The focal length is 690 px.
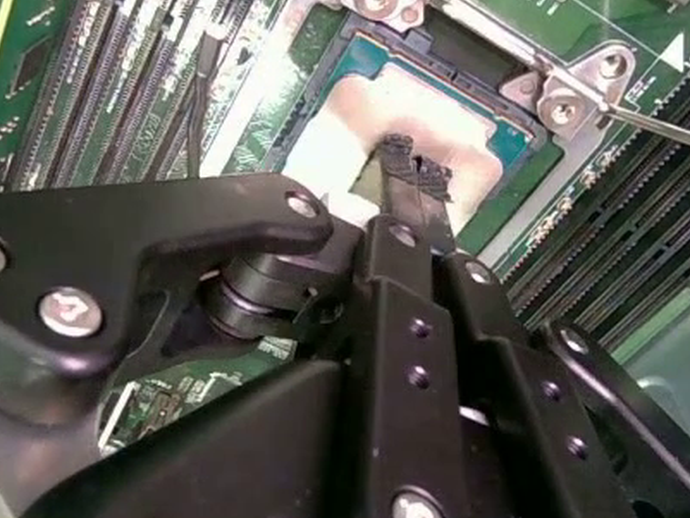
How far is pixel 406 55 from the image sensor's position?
14.0 cm

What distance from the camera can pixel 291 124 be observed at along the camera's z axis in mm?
153

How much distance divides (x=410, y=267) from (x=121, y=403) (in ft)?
0.441

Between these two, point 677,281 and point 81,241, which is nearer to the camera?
point 81,241

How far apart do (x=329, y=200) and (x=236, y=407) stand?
0.250 ft

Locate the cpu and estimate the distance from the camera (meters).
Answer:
(345, 117), 0.146 meters

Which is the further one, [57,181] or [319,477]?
[57,181]

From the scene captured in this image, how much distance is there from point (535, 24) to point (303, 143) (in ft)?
0.179

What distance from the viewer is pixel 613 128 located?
15.2cm

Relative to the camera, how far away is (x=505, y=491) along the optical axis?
0.082 metres

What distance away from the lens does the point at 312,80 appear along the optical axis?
147 mm

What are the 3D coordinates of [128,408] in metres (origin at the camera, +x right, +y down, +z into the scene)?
(-0.067, 0.046, 0.213)

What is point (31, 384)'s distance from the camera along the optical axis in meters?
0.065

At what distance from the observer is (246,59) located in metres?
0.145

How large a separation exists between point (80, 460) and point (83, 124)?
0.345ft

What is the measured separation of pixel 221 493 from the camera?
63 millimetres

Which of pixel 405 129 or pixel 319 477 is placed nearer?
pixel 319 477

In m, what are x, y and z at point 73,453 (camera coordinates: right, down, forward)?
(-0.027, 0.019, 0.068)
